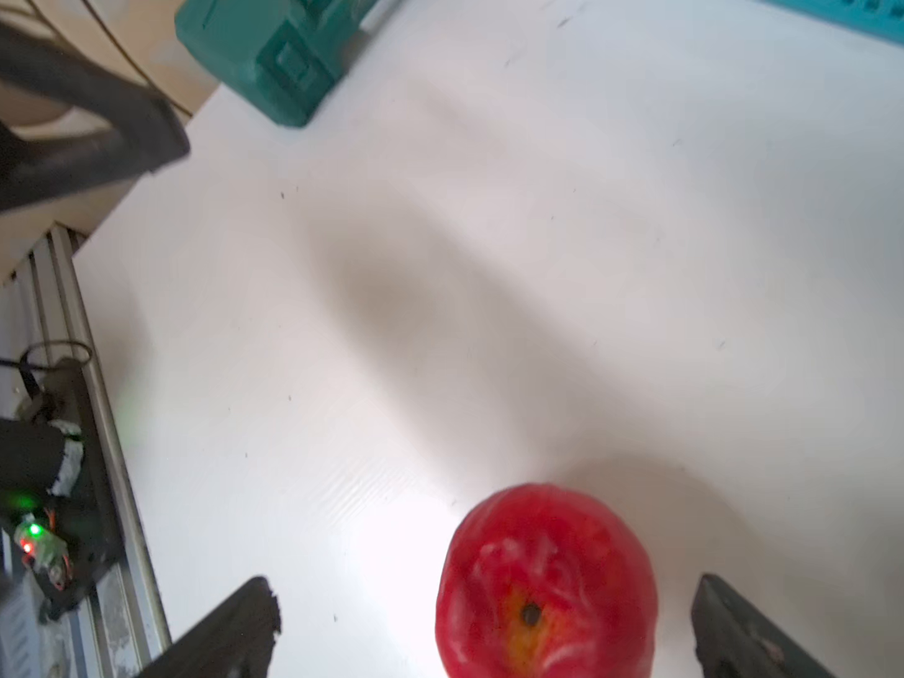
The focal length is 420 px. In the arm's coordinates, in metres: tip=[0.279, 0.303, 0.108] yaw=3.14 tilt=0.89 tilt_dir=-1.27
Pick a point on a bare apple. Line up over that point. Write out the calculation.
Bare apple: pixel (548, 619)
Spot straight below the gripper: (518, 589)
Error right in the image ~ 0.008 m
Error up in the image ~ -0.007 m
Image right, in the arm's axes = (cos(yaw), sin(yaw)) = (cos(3.14), sin(3.14)) = (-1.000, 0.002)
Image up, in the arm's axes = (-sin(yaw), cos(yaw)) = (-0.002, -1.000)
Move = error right * image right + error up * image up = 0.008 * (-1.000, 0.002) + (-0.007) * (-0.002, -1.000) = (-0.008, 0.007) m
Goal = tip + move = (0.279, 0.303) + (-0.008, 0.007) = (0.271, 0.310) m
Distance to move = sqrt((-0.008)**2 + 0.007**2) = 0.011 m
Lined up already (within 0.02 m)? 0.011 < 0.02, so yes
